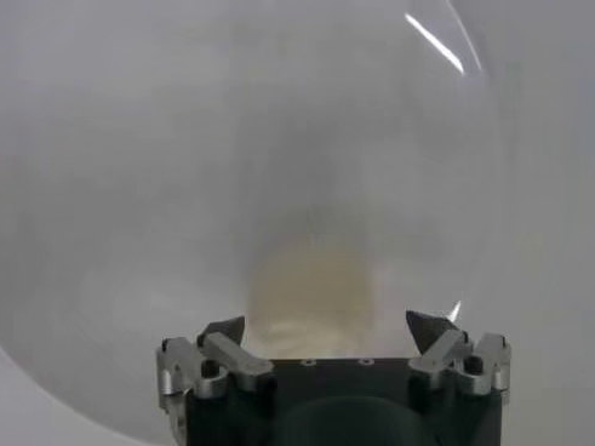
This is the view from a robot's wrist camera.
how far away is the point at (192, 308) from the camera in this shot 24 cm.
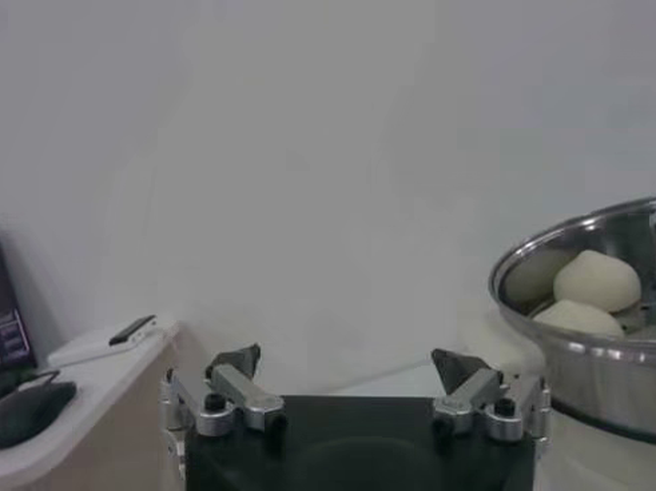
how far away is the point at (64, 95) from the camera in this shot 68 cm.
